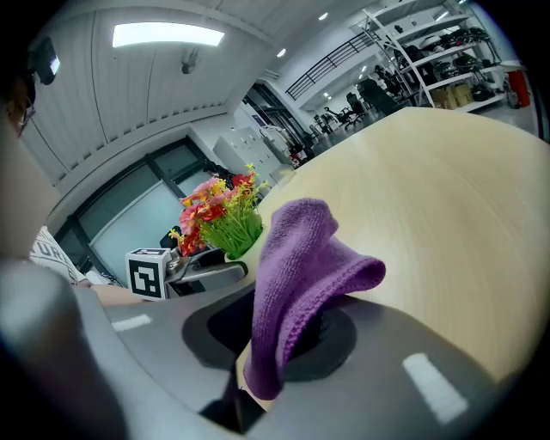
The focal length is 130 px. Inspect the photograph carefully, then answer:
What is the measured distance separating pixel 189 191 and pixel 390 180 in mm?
2745

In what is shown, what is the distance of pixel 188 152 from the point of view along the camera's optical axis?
2.448 metres

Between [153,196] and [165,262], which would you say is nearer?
[165,262]

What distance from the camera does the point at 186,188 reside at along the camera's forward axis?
7.178ft

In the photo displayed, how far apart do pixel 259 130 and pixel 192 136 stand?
1.793m

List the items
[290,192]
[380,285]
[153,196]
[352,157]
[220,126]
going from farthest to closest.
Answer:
[220,126] → [153,196] → [290,192] → [352,157] → [380,285]

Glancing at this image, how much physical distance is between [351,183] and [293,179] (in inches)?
19.24

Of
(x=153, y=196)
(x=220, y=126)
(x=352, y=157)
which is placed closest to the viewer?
(x=352, y=157)

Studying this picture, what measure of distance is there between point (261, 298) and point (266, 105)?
266.52 inches

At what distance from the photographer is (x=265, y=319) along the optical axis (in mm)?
74

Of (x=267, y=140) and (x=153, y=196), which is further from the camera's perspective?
(x=267, y=140)

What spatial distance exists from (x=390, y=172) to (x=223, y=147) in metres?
2.513

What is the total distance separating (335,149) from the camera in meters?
0.626

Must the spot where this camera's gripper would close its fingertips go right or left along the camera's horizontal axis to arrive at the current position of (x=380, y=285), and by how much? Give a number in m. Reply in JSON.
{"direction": "right", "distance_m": 0.122}

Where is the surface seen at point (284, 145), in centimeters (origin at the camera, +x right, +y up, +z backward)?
(33.8, 199.8, -327.6)

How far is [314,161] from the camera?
730 mm

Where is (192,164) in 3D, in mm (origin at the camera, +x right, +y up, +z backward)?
(-1623, 1096, -2279)

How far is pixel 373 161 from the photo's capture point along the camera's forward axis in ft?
0.946

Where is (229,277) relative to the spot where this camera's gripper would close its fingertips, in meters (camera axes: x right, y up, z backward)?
(-0.051, -0.025, -0.053)

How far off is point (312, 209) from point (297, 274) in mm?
39

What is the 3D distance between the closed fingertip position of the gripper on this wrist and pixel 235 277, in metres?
0.074

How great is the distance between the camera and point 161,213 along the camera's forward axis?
72.41 inches

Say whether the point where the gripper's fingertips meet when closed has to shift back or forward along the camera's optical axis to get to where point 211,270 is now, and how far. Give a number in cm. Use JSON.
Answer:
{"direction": "forward", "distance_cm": 5.4}

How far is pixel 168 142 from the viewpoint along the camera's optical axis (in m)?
1.952

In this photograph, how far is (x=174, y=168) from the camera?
2183 millimetres

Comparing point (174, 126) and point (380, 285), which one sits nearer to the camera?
point (380, 285)

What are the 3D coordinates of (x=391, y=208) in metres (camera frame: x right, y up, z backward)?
(0.184, 0.016, -0.160)
